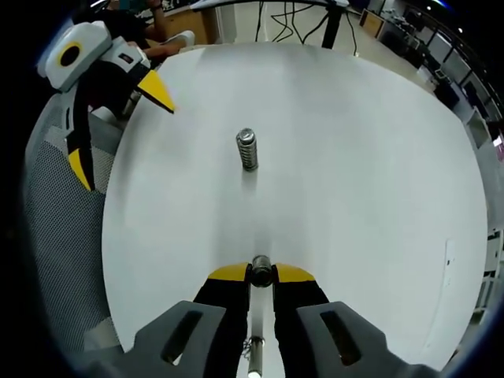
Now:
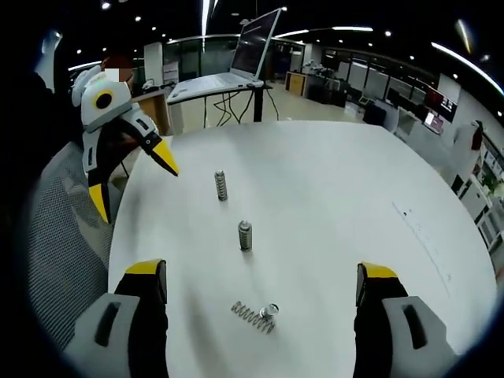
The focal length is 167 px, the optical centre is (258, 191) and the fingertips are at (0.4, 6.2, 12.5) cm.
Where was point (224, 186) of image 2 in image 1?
[252, 155]
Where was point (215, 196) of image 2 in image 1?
[238, 163]
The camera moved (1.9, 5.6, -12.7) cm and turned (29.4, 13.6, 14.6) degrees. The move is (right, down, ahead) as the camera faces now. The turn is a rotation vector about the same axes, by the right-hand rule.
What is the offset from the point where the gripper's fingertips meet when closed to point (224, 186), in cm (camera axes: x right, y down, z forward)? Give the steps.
Same point in image 1: (252, 155)
Lens distortion: small
Corrected for the turn = (252, 155) rotated by (-29.4, -13.6, -14.6) degrees = (212, 251)
Shift in y = 251 - 186 = 65 px
Pixels from centre = 251 - 191 = 60 px
Depth = (focal length * move down - pixels from centre * move ahead) / shift = (167 * 5.6 - 60 * (-12.7)) / 65 = (935.2 - (-762)) / 65 = 1697.2 / 65 = 26.1 cm
Right of the camera ~ -5.5 cm
Down from the camera ~ -0.9 cm
From the fingertips = (right, down, depth) - fingertips = (-5.5, -0.9, 26.1) - (0.4, 6.2, 12.5) = (-5.9, -7.1, 13.6) cm
Is that point where the fingertips would close? no
